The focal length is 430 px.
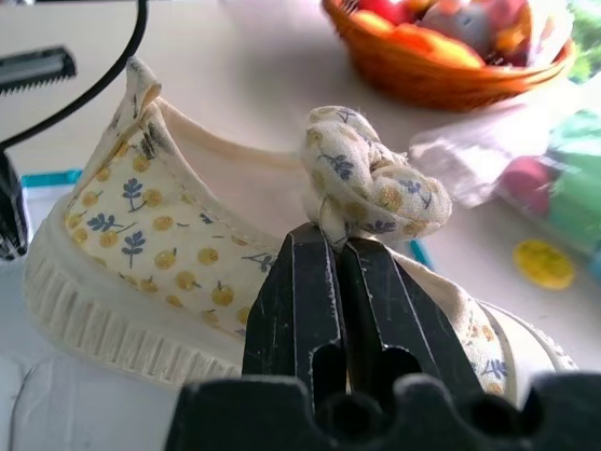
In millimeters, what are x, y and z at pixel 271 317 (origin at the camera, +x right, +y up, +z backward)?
(-5, -15, -68)

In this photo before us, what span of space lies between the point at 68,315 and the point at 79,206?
3.4cm

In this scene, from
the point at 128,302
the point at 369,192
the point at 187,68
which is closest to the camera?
the point at 369,192

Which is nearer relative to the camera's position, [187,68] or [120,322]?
[120,322]

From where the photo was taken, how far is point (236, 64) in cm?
47.0

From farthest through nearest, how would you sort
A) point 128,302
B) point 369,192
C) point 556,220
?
point 556,220 > point 128,302 > point 369,192

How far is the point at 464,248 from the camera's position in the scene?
32.4 cm

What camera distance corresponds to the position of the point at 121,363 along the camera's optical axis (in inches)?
4.77

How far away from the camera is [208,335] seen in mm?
120

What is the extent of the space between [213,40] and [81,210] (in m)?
0.42

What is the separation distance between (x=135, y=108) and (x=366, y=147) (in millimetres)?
79

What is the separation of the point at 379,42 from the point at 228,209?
332 mm

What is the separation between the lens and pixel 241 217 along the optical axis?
12.4cm

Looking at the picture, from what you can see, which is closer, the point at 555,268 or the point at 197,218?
the point at 197,218

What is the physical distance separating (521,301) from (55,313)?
0.29 m

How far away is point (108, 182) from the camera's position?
13.3 centimetres

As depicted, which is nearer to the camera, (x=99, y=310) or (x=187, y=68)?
(x=99, y=310)

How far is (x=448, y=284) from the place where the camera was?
0.12 m

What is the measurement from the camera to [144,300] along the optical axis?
12.2 cm

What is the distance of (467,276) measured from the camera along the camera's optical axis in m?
0.31

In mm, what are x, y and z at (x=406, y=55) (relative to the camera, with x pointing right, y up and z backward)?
(96, 155, -386)

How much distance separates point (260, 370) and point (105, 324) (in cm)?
7.7

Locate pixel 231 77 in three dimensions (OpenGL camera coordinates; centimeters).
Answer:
(-7.3, 15.8, -45.2)
